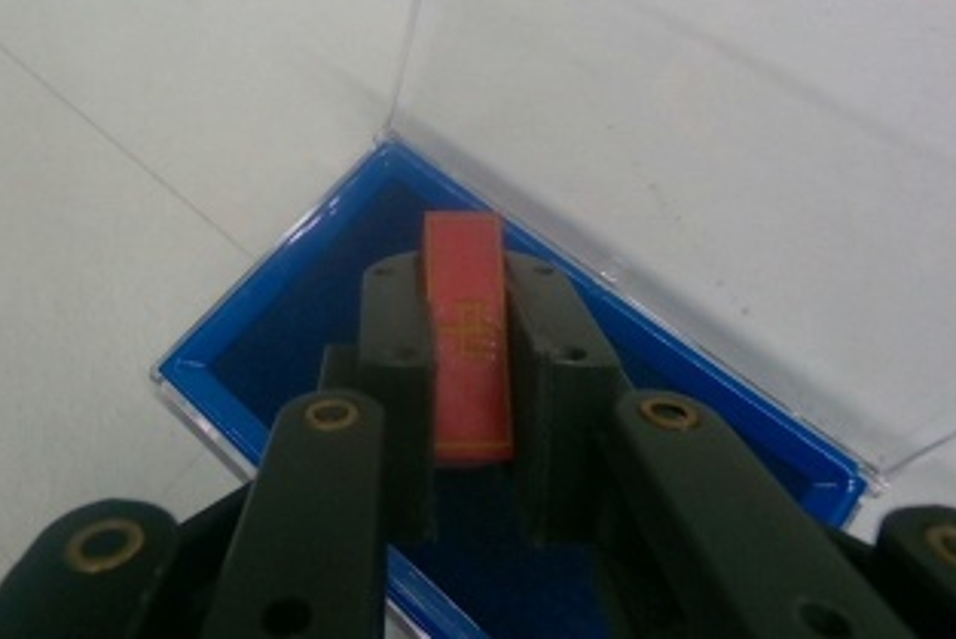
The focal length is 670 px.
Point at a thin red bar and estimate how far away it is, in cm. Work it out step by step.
Location: (465, 331)
Endpoints: (461, 213), (473, 464)
Size in pixels = √((473 - 461)² + (464 - 213)²) = 251 px
True size ≈ 3.6 cm
Distance = focal length × true size / size in pixels = 670 × 3.6 / 251 = 9.6 cm
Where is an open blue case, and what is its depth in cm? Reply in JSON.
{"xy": [258, 343], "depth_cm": 15.6}
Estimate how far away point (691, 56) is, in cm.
19.9
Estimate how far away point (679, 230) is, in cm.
17.8
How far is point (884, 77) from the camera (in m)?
0.19
